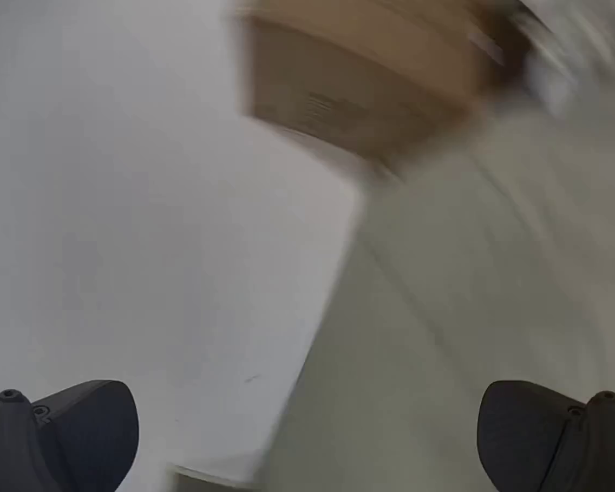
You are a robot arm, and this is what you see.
So how far away from us is point (525, 223) in this picture? I need it in centimeters.
Answer: 37.8 centimeters.
So which is further, point (364, 487) or point (182, 102)?
Answer: Point (182, 102).
Guess how far point (184, 421) is from the lens. I need it in centimeters.
Answer: 108.6 centimeters.
Based on this photo, what's the distance between point (184, 421) and point (182, 102)? I need it in centimeters.
Answer: 125.4 centimeters.
